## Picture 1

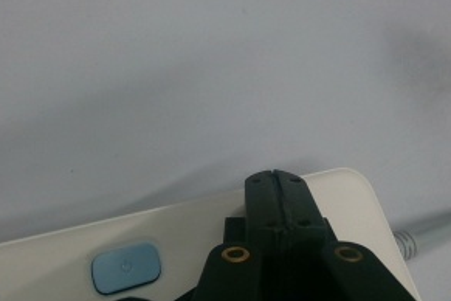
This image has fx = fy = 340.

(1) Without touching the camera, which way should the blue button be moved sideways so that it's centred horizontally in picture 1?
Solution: right
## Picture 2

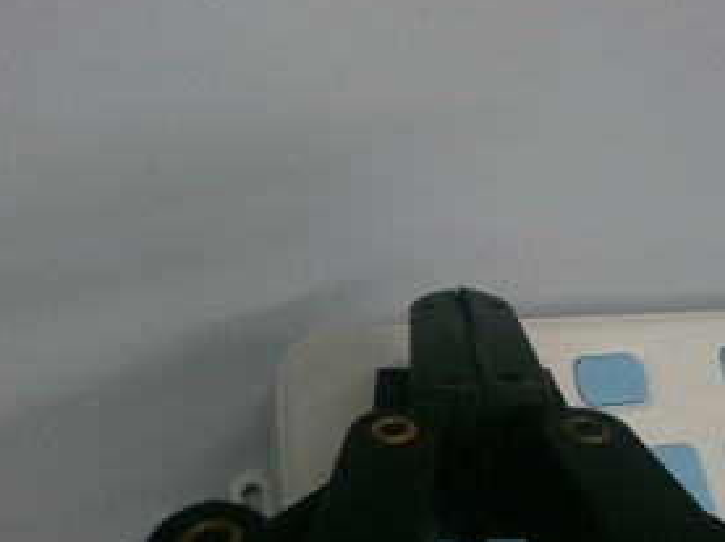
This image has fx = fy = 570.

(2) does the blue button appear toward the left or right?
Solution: right
